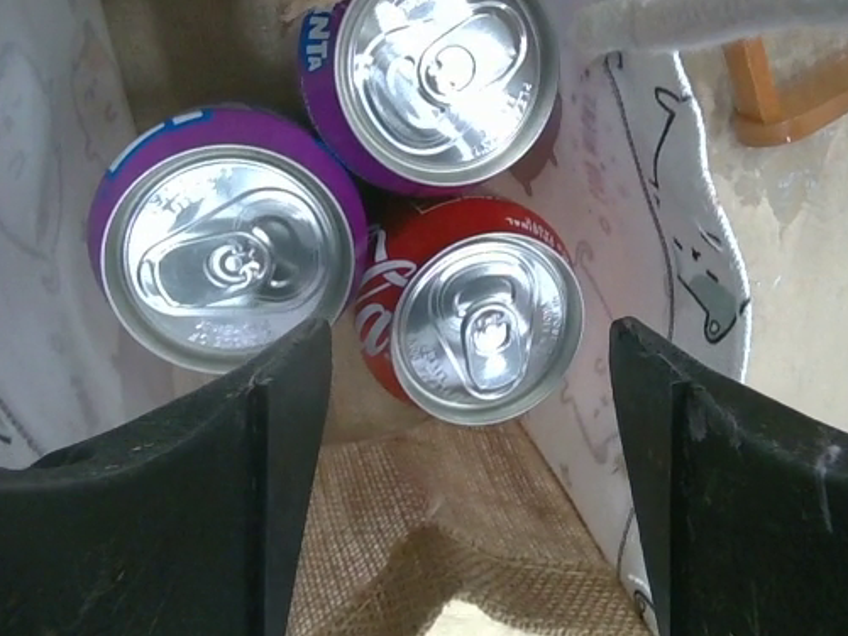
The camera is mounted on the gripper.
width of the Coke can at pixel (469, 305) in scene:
6.1 centimeters
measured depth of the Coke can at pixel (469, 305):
17.1 centimeters
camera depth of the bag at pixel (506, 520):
21.0 centimeters
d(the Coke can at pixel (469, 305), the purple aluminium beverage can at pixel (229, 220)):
6.2 centimeters
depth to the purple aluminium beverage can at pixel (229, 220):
14.7 centimeters
